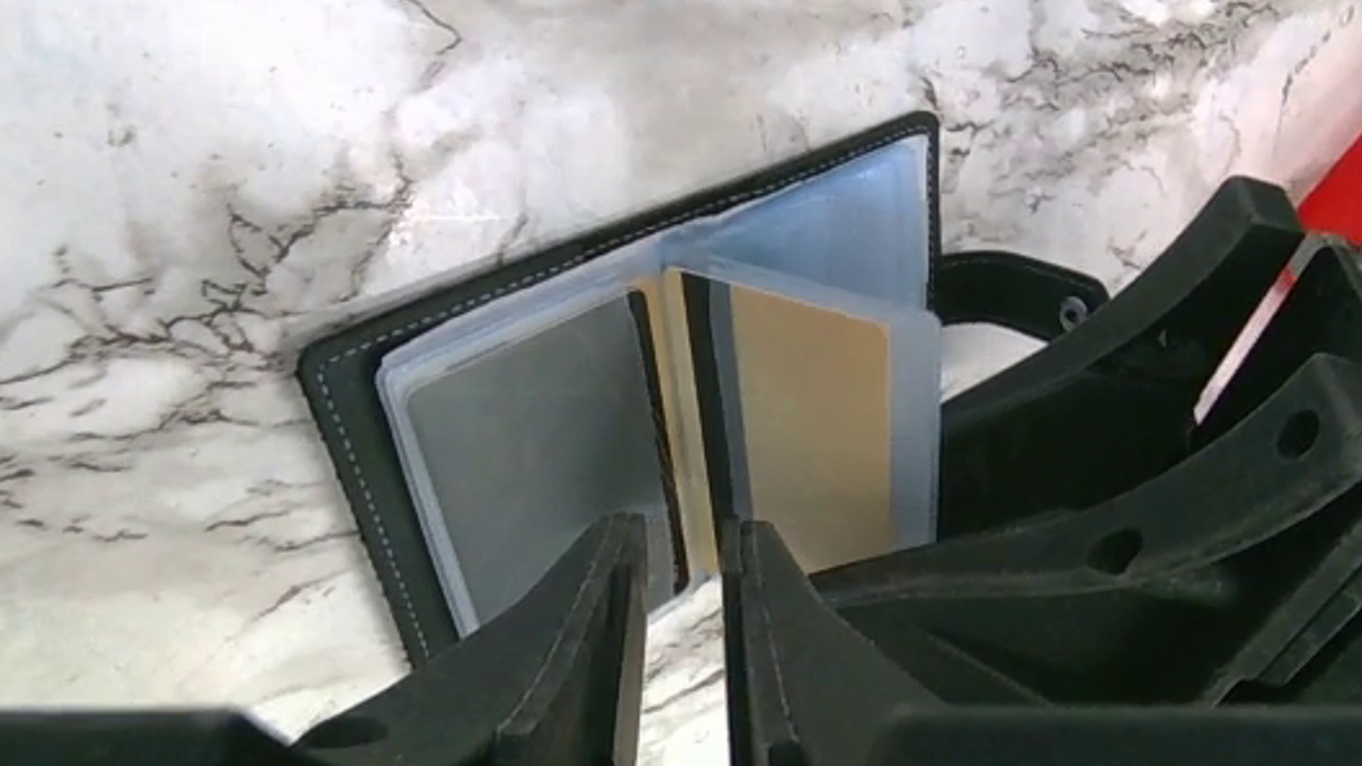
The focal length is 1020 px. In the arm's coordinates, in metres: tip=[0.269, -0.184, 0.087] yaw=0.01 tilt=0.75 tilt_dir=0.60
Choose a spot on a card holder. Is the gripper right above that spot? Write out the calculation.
Card holder: at (713, 359)
Going straight down, the gripper lands at: (495, 389)
Error right in the picture ≈ 0.047 m
Error up in the picture ≈ -0.004 m
Picture right, in the arm's axes = (cos(yaw), sin(yaw)) = (cos(0.01), sin(0.01)) = (1.000, 0.010)
Picture up, in the arm's axes = (-sin(yaw), cos(yaw)) = (-0.010, 1.000)
Move = error right × picture right + error up × picture up = 0.047 × (1.000, 0.010) + (-0.004) × (-0.010, 1.000) = (0.047, -0.004) m
Target = tip + move = (0.269, -0.184) + (0.047, -0.004) = (0.316, -0.188) m
Distance to move = √(0.047² + (-0.004)²) = 0.047 m
Lined up (within 0.02 m)? 0.047 ≥ 0.02, so no
